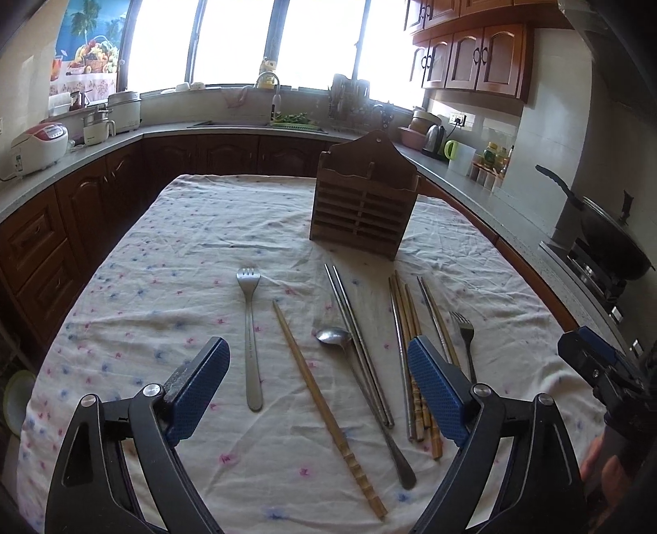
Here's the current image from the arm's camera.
(1) how far away is pixel [213, 91] from the spoon at [334, 336]
Solution: 192 cm
(2) Calculate the distance from the tablecloth at [164, 255] to the single bamboo chopstick at [325, 407].
Solution: 29 cm
(3) Work out which of the fork at [251, 329] and the wooden utensil holder at [364, 197] is closer to the camera.
Solution: the fork
(4) How far does the single bamboo chopstick at [325, 407] lie from the point of view of this shot?
Solution: 18 cm
